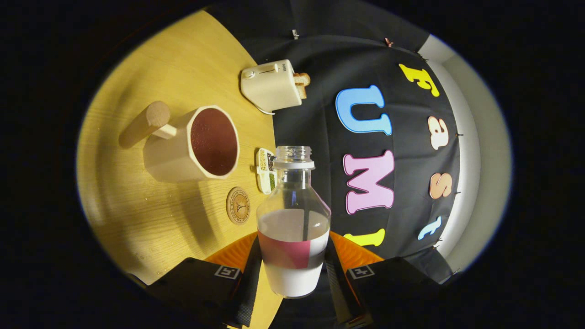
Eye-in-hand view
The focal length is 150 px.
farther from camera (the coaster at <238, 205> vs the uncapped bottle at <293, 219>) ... coaster
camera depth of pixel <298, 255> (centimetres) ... 9.3
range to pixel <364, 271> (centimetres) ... 6.1
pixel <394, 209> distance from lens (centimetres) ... 71.7
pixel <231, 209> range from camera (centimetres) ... 25.5
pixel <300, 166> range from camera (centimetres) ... 10.1
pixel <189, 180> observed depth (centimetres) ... 11.9
